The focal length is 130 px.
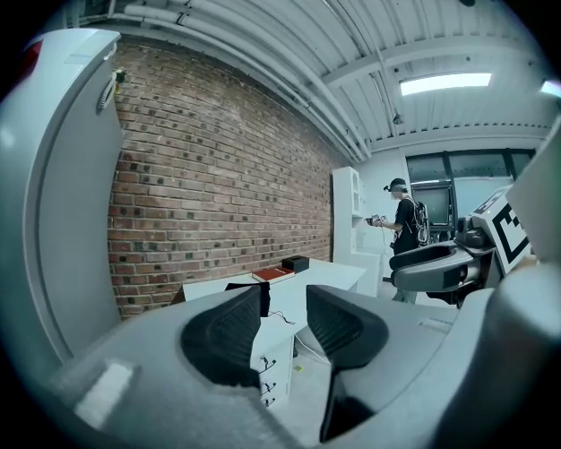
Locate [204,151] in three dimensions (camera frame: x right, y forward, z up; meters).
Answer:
(-0.469, 0.713, 0.448)

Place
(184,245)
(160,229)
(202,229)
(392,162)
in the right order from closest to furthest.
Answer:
(160,229)
(184,245)
(202,229)
(392,162)

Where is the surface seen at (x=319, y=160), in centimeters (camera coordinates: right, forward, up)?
(50.8, 162.9, 82.9)

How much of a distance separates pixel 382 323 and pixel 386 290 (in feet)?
8.582

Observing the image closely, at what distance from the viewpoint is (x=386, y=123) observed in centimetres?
162.3

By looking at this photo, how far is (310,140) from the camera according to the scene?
59.07 inches

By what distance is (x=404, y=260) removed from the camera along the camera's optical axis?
0.464ft

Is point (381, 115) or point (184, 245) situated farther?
point (381, 115)

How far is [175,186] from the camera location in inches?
24.27

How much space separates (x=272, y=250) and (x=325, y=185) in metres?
1.186

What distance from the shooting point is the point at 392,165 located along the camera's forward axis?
6.758 feet

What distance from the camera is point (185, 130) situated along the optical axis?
61.3cm

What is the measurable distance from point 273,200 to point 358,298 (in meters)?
1.085

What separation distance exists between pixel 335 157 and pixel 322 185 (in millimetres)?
789

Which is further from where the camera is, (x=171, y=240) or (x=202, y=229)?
(x=202, y=229)

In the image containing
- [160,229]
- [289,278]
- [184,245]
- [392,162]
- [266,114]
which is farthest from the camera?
[392,162]

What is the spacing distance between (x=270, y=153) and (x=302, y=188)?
1.642 feet

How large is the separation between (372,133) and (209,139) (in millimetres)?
2832

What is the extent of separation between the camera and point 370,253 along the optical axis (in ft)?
5.107

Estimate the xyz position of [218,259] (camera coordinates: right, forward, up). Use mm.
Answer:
(-394, 803, -223)

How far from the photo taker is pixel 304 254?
1.421m

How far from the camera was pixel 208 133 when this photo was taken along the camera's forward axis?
710mm
